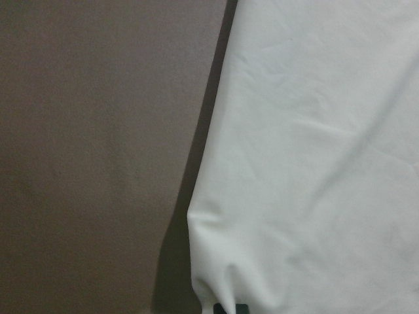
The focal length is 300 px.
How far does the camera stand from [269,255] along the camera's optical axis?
7.10 inches

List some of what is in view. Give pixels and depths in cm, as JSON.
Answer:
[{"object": "cloth", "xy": [315, 163], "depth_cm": 20.6}]

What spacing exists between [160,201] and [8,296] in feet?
0.26

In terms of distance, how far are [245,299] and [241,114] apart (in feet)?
0.35

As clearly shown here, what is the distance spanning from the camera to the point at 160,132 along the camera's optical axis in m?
0.17

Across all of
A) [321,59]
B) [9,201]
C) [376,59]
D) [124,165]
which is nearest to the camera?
[9,201]

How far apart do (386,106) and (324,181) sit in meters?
0.10

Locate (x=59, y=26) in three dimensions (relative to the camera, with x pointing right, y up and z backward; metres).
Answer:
(-0.075, 0.066, -0.151)

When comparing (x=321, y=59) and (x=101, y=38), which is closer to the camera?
(x=101, y=38)

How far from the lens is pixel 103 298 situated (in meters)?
0.15

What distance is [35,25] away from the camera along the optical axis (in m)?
0.15

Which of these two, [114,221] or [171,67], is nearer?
[114,221]

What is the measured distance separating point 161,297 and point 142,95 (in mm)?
108

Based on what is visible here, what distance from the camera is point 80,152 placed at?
149 mm

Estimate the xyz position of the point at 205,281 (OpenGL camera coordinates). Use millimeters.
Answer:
(-2, -62, -155)

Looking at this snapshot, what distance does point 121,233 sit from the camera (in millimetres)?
153

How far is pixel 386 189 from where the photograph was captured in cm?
23.6

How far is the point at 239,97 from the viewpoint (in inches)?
7.42
